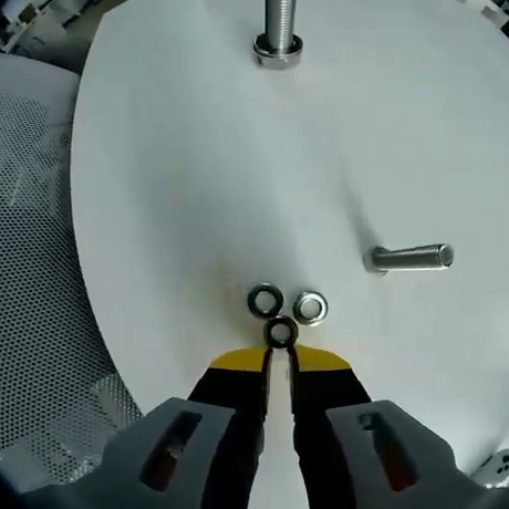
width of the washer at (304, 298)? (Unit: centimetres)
About 1.9 cm
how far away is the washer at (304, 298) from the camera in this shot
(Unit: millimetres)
About 121 mm
